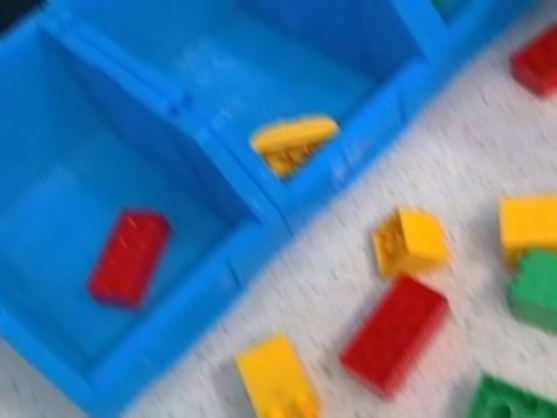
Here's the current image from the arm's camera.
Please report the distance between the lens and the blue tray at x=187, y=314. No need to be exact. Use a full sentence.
The blue tray at x=187, y=314 has a depth from the camera of 43 centimetres.
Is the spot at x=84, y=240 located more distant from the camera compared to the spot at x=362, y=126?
Yep
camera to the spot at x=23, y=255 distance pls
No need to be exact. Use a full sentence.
The distance from the camera to the spot at x=23, y=255 is 55 centimetres.
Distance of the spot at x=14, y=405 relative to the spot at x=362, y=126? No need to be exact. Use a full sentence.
The Euclidean distance from the spot at x=362, y=126 to the spot at x=14, y=405 measures 28 centimetres.
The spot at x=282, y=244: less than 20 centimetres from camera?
Nope
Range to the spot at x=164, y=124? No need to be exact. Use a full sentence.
Seen from the camera, the spot at x=164, y=124 lies at a depth of 44 centimetres.
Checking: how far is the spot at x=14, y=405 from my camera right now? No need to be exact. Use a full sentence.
Judging by eye, the spot at x=14, y=405 is 49 centimetres from the camera.
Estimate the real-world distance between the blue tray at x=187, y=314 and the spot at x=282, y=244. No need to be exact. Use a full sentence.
Measured in 3D, the distance from the blue tray at x=187, y=314 to the spot at x=282, y=244 is 7 centimetres.
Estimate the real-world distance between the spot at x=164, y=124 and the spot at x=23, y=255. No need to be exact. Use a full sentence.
The 3D distance between the spot at x=164, y=124 and the spot at x=23, y=255 comes to 18 centimetres.
